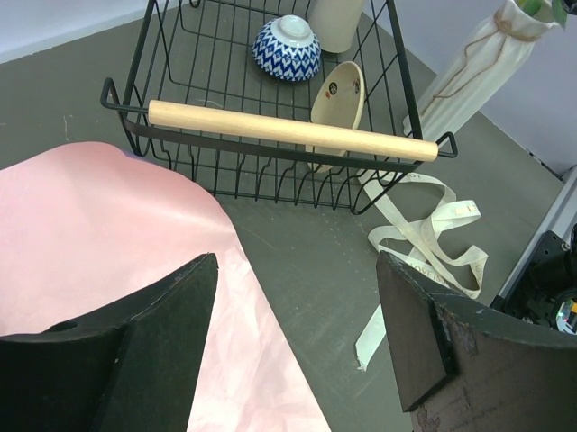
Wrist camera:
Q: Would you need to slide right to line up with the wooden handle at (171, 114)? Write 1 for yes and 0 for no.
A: 0
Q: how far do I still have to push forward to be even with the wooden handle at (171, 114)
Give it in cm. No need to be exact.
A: About 15 cm.
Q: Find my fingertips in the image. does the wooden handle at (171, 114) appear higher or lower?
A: Higher.
